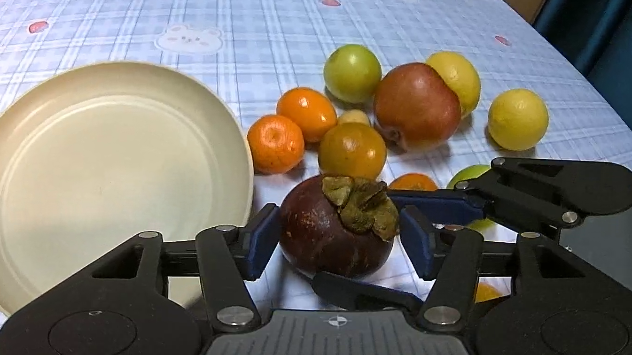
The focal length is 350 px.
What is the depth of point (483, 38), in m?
0.471
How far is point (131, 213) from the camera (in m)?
0.175
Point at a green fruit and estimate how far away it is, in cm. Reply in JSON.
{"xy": [351, 69], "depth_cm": 26.6}
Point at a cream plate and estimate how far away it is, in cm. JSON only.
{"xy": [111, 151], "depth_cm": 19.5}
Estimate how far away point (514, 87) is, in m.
0.397
